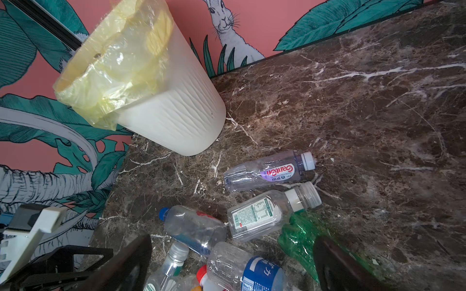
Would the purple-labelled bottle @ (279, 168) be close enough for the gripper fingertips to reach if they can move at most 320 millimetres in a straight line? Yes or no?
yes
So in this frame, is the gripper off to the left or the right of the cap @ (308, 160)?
left
